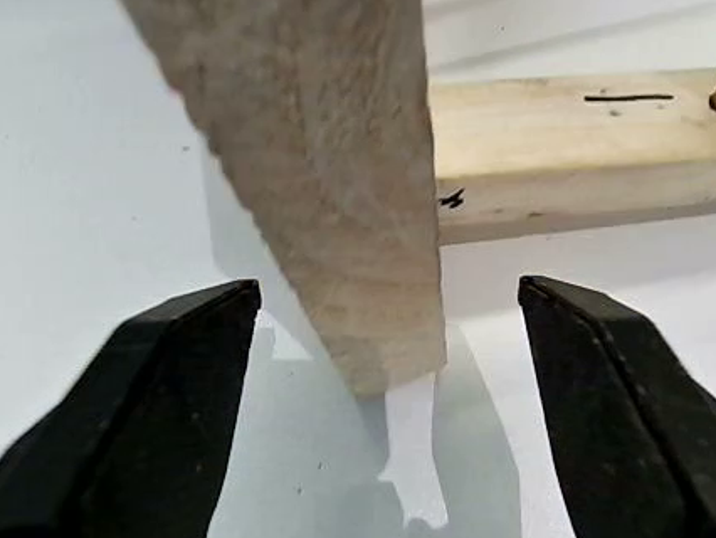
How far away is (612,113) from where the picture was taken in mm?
138

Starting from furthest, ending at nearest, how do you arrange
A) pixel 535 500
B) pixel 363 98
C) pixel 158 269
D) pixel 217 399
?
pixel 158 269, pixel 535 500, pixel 217 399, pixel 363 98

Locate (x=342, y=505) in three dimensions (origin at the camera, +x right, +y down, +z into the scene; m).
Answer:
(-0.004, 0.054, 0.117)

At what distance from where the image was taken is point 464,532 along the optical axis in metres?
0.112

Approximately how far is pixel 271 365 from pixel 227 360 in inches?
1.81

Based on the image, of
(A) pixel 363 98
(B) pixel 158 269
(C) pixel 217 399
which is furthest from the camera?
(B) pixel 158 269

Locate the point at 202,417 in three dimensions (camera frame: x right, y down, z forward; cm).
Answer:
(-2.4, 2.3, 7.9)

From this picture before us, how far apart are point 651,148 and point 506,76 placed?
0.237 feet

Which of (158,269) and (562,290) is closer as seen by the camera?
(562,290)

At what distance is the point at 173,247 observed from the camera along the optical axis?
0.514 ft

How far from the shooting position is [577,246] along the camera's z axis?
0.473 ft

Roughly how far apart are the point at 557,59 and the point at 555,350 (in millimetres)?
148

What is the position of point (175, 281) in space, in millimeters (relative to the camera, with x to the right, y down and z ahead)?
(-53, 4, 150)

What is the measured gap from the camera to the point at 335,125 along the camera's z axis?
6.4cm

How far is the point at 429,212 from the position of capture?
0.259 ft

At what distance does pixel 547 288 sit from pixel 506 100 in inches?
2.92

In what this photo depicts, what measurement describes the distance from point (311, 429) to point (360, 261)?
0.059 meters

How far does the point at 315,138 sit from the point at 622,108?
0.112m

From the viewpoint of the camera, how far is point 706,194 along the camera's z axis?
14.2 centimetres

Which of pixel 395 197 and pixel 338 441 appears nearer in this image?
pixel 395 197

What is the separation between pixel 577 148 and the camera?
13.1cm

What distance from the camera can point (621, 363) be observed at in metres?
0.064

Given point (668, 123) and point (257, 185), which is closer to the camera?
point (257, 185)
